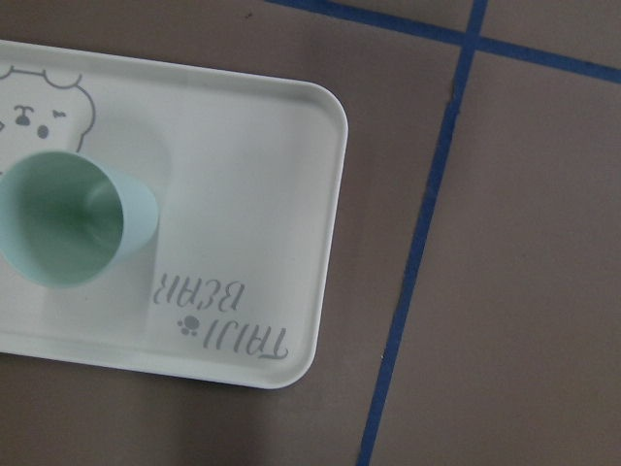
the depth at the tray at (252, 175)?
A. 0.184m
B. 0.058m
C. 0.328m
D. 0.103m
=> C
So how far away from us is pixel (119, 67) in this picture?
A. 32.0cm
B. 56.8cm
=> A
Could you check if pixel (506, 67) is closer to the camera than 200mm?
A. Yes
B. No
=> B
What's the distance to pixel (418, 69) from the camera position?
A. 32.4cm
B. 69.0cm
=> A
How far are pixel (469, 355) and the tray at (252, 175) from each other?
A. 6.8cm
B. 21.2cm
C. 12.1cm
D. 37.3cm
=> B
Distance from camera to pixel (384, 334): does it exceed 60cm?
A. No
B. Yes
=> A
